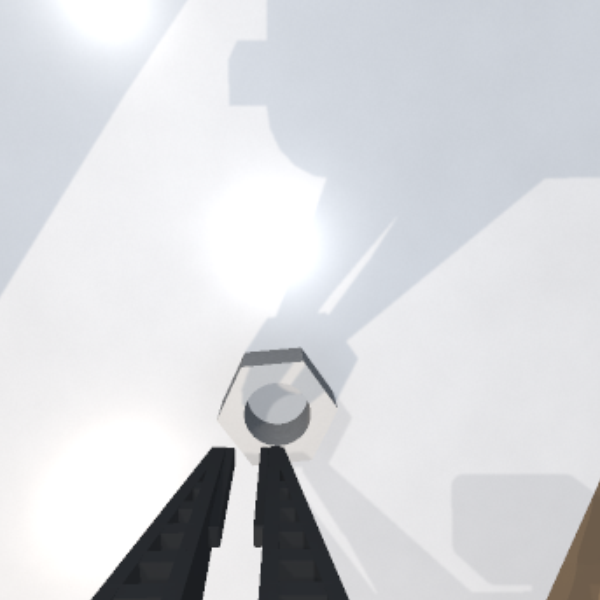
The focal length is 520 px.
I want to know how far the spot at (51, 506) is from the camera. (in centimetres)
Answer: 17.4 cm.
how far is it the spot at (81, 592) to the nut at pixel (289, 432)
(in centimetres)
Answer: 10.1 cm.
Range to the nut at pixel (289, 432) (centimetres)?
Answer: 16.4 cm.
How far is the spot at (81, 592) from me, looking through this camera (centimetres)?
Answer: 18.0 cm.
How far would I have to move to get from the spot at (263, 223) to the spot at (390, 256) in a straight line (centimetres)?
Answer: 4.2 cm.
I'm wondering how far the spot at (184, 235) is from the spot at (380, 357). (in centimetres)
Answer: 7.4 cm.
